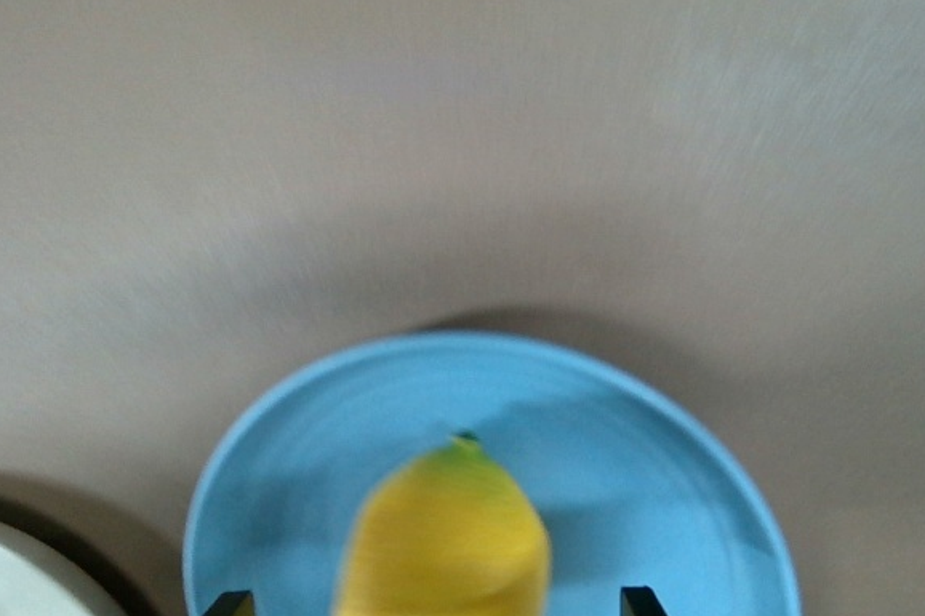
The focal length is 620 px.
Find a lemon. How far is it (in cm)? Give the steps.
Pixel: (447, 568)
Endpoints: (343, 573), (543, 606)
Size in the image = √((543 − 343)² + (606 − 573)²) = 203 px
Actual size ≈ 6.0 cm
Depth = focal length × actual size / size in the image = 620 × 6.0 / 203 = 18.3 cm
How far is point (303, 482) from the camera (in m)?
0.229
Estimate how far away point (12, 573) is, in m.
0.260
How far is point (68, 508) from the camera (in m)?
0.266
